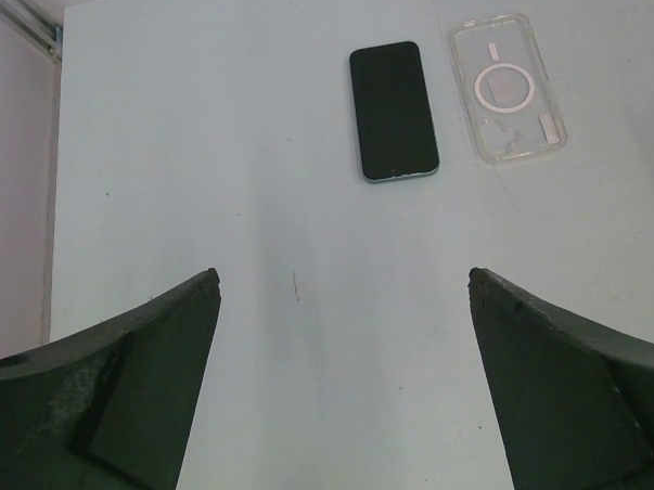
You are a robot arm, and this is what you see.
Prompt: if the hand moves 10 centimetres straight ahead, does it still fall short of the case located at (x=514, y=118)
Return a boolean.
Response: True

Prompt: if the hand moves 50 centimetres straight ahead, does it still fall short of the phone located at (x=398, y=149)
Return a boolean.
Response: False

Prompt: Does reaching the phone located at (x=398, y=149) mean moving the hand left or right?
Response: Right, as far as I can tell.

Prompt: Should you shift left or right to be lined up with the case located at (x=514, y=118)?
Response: Going by the photo, right.

